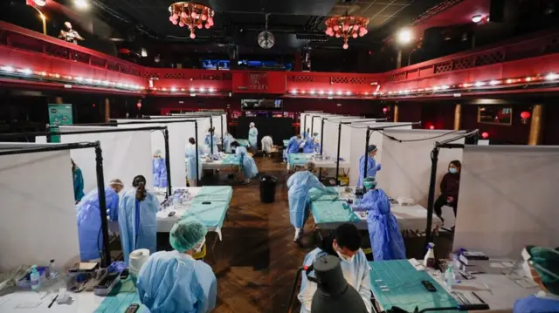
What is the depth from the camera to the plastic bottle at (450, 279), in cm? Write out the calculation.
Edge pixels: (449, 264), (450, 291)
Physical size across the view ≈ 28.4 cm
Size in the image = √((450 − 449)² + (291 − 264)²) = 27 px
Focal length ≈ 300 px
Distance from the camera = focal length × physical size / size in the image = 300 × 28.4 / 27 = 315.6 cm
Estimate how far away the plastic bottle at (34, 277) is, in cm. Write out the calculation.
Edge pixels: (33, 265), (36, 289)
Physical size across the view ≈ 24.6 cm
Size in the image = √((36 − 33)² + (289 − 265)²) = 24 px
Distance from the camera = focal length × physical size / size in the image = 300 × 24.6 / 24 = 307.5 cm
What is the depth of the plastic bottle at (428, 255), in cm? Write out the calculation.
Edge pixels: (430, 242), (428, 267)
Physical size across the view ≈ 29.0 cm
Size in the image = √((430 − 428)² + (267 − 242)²) = 25 px
Distance from the camera = focal length × physical size / size in the image = 300 × 29.0 / 25 = 348.0 cm
